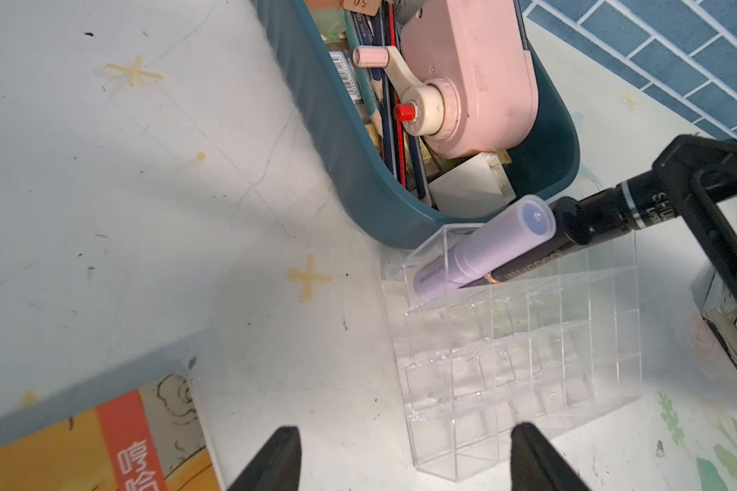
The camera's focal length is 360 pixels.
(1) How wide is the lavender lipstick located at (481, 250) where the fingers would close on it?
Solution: 1.7 centimeters
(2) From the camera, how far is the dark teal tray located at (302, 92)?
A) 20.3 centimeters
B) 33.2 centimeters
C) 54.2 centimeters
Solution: A)
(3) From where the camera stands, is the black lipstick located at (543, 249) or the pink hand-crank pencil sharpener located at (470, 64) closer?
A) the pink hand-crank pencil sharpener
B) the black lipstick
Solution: B)
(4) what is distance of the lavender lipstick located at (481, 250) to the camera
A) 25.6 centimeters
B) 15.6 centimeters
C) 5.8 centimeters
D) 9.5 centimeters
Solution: B)
